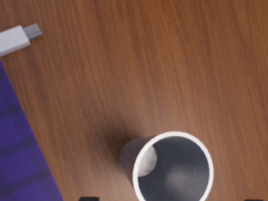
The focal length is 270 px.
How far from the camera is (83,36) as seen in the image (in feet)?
1.007

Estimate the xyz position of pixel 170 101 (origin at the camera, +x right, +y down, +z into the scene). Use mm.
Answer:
(45, 1, 324)

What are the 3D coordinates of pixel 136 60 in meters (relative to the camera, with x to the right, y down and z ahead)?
(0.003, -0.047, 0.319)

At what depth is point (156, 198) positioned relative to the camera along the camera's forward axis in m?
0.232

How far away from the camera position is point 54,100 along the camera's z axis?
29.3 centimetres

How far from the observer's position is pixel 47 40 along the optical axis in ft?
0.976

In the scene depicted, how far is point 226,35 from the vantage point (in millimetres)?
351

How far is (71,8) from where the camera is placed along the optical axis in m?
0.307

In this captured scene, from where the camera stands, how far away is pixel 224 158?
1.095 feet

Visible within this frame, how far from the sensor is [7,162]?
0.907ft

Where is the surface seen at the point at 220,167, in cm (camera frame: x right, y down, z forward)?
(11.2, 8.6, 33.2)

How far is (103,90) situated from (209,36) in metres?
0.155

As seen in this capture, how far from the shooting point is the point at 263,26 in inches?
14.41
